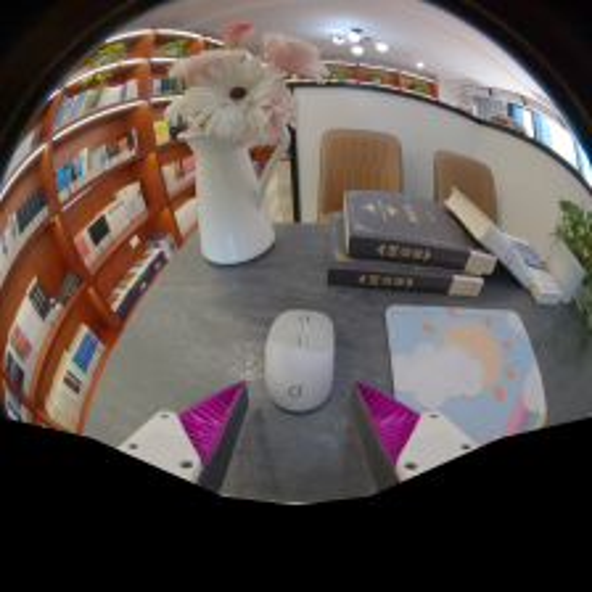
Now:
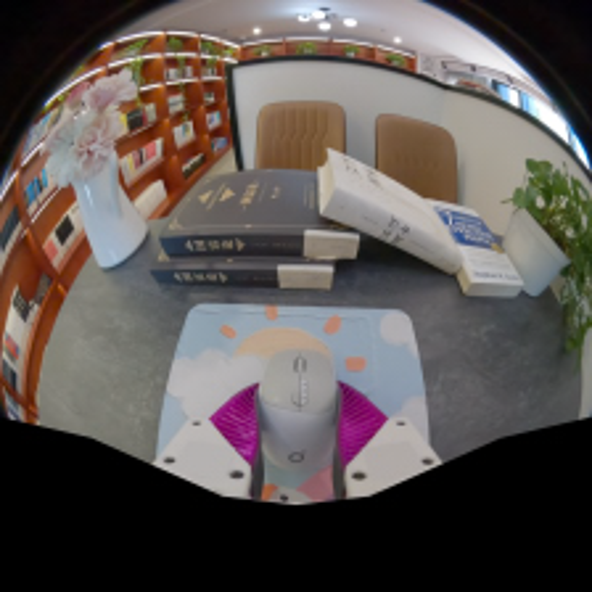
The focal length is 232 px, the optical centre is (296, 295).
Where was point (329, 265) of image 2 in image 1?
[480, 278]
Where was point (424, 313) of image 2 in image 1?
[522, 313]
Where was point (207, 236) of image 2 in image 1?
[403, 243]
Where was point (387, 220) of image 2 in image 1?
[508, 248]
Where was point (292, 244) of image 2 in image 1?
[459, 260]
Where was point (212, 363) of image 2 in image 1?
[429, 355]
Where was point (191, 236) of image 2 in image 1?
[388, 241]
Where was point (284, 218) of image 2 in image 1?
[452, 238]
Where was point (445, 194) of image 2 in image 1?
hidden
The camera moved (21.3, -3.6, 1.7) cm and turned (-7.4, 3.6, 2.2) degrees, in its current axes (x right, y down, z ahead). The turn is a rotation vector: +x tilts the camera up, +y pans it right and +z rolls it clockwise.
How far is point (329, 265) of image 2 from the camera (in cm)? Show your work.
In image 1: (480, 278)
Lens distortion: too large to triangulate
Depth by eye ~ 24.8 cm
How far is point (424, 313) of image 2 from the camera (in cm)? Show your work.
In image 1: (522, 313)
Lens distortion: too large to triangulate
Depth by eye ~ 24.1 cm
